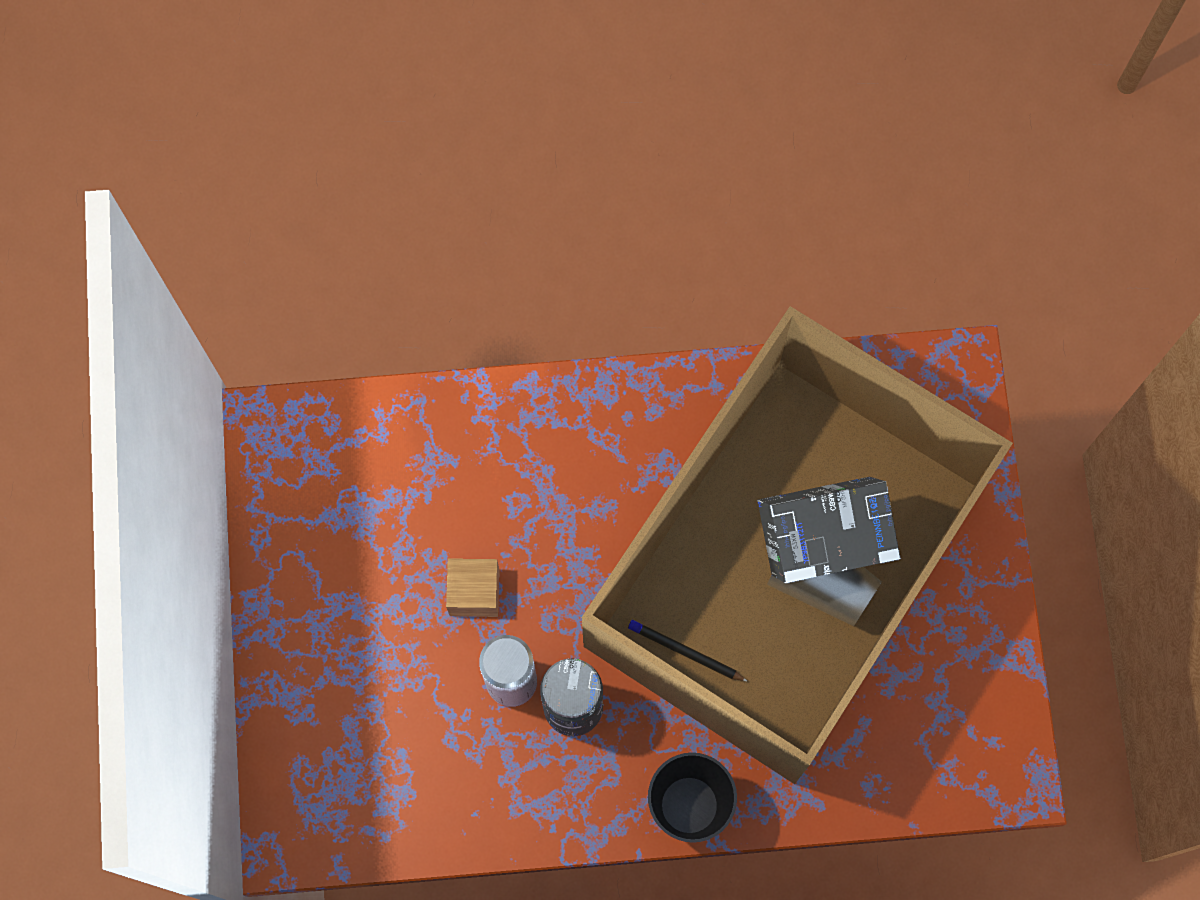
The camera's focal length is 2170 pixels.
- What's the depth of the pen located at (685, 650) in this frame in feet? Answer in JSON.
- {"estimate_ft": 7.4}
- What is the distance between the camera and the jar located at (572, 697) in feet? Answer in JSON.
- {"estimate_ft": 6.9}
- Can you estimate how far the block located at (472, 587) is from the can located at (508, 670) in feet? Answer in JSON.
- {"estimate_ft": 0.4}
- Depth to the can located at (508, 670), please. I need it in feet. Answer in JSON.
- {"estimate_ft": 7.0}
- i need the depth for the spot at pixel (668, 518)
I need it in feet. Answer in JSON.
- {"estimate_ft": 7.3}
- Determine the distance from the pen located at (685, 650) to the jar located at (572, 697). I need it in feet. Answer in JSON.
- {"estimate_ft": 0.6}
